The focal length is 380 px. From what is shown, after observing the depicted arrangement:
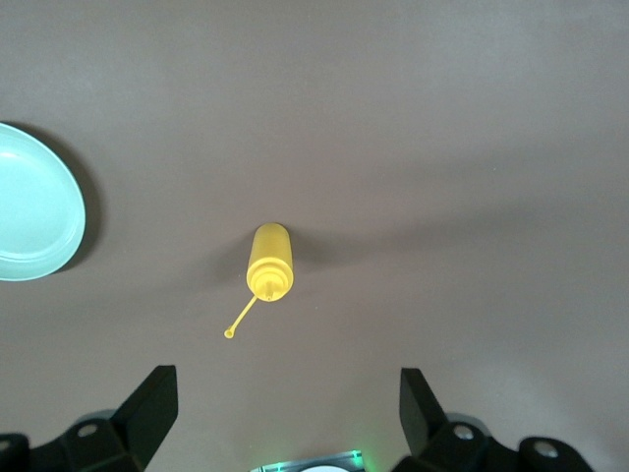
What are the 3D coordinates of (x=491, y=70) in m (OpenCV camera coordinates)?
(0.222, -0.212, 0.478)

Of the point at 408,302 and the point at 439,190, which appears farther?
the point at 408,302

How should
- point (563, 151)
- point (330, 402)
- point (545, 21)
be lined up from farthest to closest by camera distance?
point (330, 402) > point (563, 151) > point (545, 21)

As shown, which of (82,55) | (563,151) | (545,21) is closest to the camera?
(82,55)

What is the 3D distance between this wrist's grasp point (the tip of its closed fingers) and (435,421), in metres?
0.07

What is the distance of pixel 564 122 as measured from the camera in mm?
507

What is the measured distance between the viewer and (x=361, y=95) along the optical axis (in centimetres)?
47.4

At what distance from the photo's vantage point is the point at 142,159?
0.48 m

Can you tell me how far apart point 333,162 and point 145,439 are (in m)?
0.42

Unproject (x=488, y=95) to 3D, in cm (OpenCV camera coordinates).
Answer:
(22.2, -18.3, 48.8)

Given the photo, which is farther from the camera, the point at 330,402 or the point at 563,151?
the point at 330,402

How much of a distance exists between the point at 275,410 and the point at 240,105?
468 mm

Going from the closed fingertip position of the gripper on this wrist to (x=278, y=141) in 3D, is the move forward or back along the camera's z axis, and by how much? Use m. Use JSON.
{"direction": "forward", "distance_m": 0.319}

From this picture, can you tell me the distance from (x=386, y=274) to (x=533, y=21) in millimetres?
372

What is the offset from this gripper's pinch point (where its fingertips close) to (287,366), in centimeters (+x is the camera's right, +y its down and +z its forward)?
(-3.5, 14.0, 42.6)

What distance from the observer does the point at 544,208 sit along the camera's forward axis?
543 mm

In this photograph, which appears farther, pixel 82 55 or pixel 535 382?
pixel 535 382

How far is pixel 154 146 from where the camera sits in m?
0.47

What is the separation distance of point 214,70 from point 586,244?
22.81 inches

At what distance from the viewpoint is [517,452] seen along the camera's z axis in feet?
0.33

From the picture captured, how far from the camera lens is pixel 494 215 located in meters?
0.54

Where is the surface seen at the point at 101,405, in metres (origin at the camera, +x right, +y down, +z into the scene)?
(-0.334, 0.261, 0.584)

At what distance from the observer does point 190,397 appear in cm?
59.4

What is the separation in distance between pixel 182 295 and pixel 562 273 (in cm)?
57.0

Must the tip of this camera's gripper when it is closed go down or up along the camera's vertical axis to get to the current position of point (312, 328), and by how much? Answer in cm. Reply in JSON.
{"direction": "down", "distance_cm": 7.8}

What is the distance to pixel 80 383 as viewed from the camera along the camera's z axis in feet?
1.87

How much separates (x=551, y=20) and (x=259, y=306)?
53.2cm
